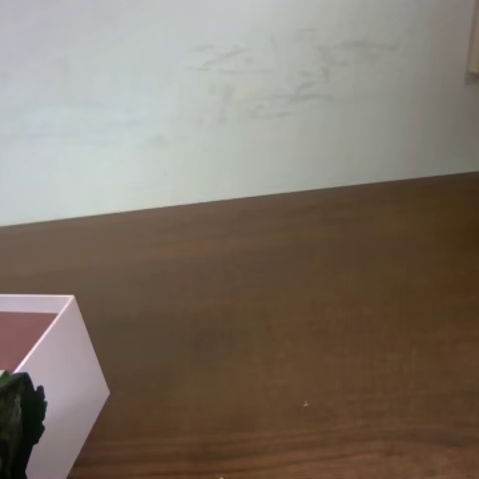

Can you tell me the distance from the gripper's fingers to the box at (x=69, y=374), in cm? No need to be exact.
About 22 cm
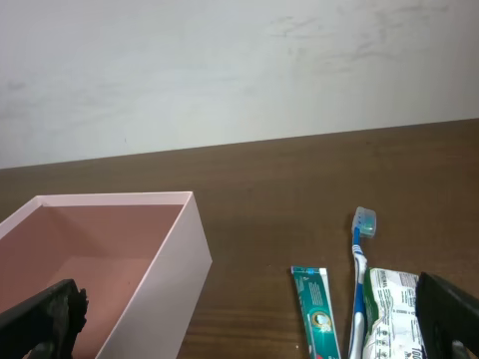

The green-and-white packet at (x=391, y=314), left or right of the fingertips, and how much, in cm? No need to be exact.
11 cm to the right
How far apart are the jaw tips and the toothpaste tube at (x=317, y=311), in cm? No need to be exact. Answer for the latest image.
About 19 cm
